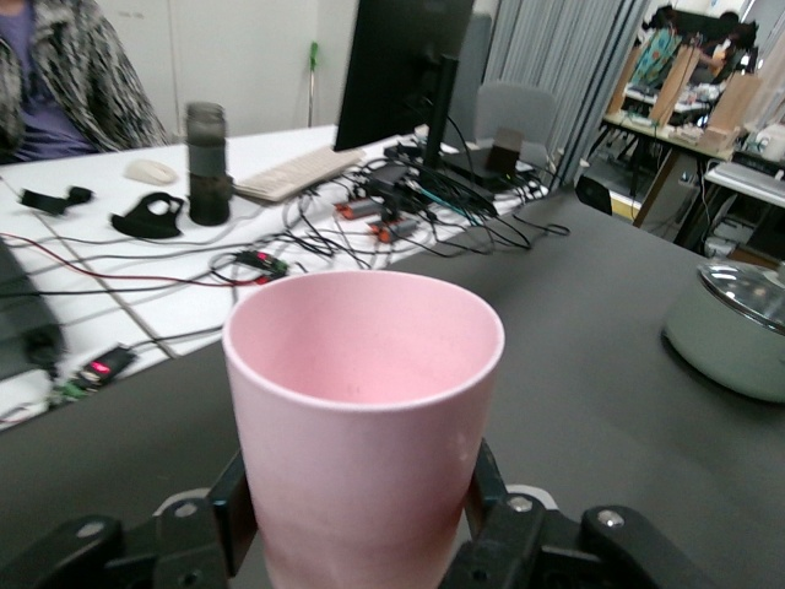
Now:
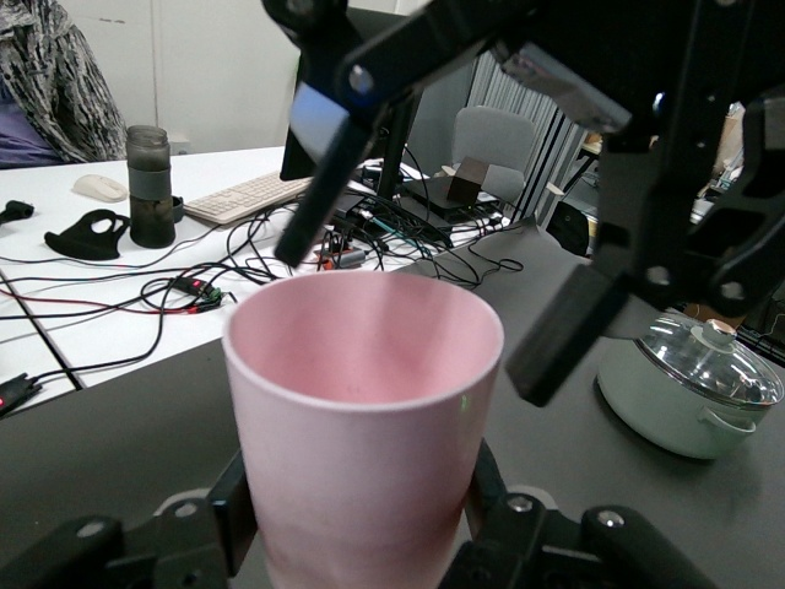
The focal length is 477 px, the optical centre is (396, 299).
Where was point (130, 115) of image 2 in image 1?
[156, 107]
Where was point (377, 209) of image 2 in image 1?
[422, 179]
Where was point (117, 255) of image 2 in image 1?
[179, 234]
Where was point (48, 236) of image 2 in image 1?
[113, 218]
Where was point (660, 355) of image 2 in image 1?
[733, 298]
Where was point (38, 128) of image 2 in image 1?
[76, 122]
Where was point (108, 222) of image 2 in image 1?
[164, 204]
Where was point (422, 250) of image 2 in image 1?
[470, 219]
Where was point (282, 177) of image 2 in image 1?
[336, 148]
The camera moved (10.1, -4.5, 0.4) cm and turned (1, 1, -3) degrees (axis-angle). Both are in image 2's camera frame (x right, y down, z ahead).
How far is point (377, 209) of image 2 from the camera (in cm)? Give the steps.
In image 1: (422, 179)
Lens distortion: small
Corrected for the turn = (422, 179) rotated by (-1, -1, 3) degrees = (420, 189)
Shift in x = 420 - 377 = 43 px
Pixels from centre = 420 - 396 = 24 px
Depth = (focal length · move right - pixels from centre · move ahead) / shift = (477 · 10.1 - 24 · 0.4) / 43 = (4817.7 - 9.6) / 43 = 4808.1 / 43 = 111.8 cm
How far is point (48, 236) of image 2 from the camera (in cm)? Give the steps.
In image 1: (113, 218)
Lens distortion: small
Corrected for the turn = (113, 218) rotated by (-1, -1, 3) degrees = (107, 211)
Shift in x = 107 - 48 = 59 px
Pixels from centre = 107 - 396 = -289 px
Depth = (focal length · move right - pixels from centre · move ahead) / shift = (477 · 10.1 - (-289) · 0.4) / 59 = (4817.7 - (-115.6)) / 59 = 4933.3 / 59 = 83.6 cm
